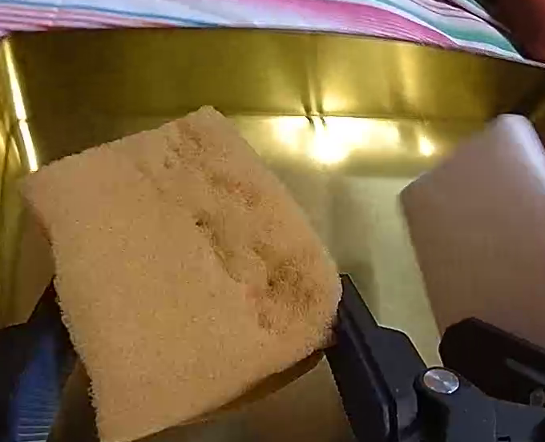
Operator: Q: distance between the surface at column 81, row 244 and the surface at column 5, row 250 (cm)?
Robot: approx 7.1 centimeters
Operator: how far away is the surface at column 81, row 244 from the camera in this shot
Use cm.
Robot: Around 9.8 centimeters.
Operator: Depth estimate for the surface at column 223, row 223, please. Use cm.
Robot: Somewhere near 11.1 centimeters.
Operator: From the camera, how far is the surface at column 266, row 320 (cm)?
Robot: Maybe 10.2 centimeters.
